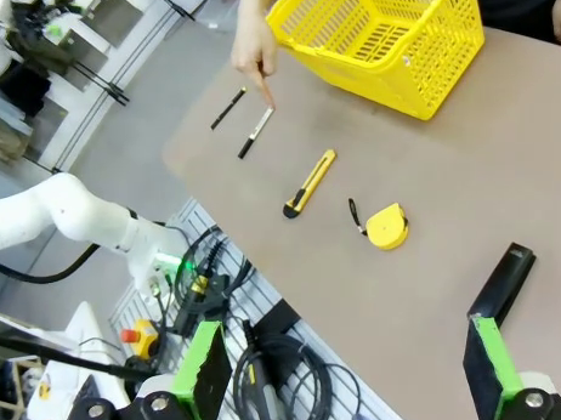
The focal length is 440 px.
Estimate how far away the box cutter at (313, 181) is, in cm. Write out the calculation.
Real size ≈ 14.4 cm
Edges: (286, 217), (336, 152)
Size in pixels = √((336 - 286)² + (217 - 152)²) = 82 px
Distance = focal length · real size / size in pixels = 440 · 14.4 / 82 = 77.3 cm
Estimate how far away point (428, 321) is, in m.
0.566
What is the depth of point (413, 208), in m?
0.659
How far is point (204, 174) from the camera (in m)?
0.992
